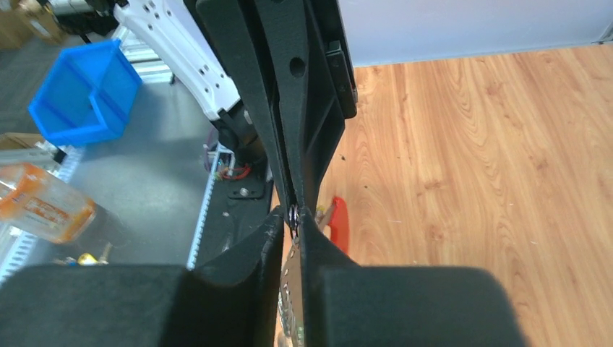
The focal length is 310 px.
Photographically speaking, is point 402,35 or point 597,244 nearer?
point 597,244

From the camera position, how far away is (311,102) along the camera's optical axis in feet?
0.577

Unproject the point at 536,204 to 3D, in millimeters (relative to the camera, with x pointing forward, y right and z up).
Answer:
(486, 366, -51)

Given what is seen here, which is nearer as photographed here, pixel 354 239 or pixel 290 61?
pixel 290 61

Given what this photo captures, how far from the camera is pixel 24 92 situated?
2.275m

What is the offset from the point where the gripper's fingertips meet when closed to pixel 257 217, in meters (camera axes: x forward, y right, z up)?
(0.402, -0.075, -0.062)

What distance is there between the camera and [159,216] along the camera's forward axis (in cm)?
58.7

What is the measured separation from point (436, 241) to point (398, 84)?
0.352 metres

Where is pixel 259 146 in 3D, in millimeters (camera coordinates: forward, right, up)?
(573, -81, 46)

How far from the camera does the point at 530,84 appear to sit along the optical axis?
61.2 centimetres

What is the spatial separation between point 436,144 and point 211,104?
403 millimetres

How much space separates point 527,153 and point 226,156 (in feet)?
1.819

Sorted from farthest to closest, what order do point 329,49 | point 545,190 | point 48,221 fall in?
point 48,221 → point 545,190 → point 329,49

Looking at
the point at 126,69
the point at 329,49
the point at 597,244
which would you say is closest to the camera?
the point at 329,49

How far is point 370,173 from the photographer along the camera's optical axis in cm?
56.5

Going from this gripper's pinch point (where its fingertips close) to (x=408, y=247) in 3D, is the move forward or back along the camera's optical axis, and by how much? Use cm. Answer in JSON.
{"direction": "forward", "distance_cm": 33.3}

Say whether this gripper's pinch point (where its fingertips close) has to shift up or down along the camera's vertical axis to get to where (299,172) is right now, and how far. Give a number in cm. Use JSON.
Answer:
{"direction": "up", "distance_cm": 1.9}

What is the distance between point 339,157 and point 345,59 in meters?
0.412

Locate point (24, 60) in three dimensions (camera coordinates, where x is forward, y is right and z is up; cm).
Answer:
(253.3, -228.9, 91.4)

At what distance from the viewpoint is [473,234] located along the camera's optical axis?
477mm

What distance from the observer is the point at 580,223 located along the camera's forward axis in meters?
0.460

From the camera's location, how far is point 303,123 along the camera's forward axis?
15.6 centimetres

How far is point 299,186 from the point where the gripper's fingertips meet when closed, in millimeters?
16

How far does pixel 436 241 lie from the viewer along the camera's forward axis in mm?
480

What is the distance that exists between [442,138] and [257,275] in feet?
1.876

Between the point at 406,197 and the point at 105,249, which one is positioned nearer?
the point at 406,197

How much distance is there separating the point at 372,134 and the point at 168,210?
1.376 ft
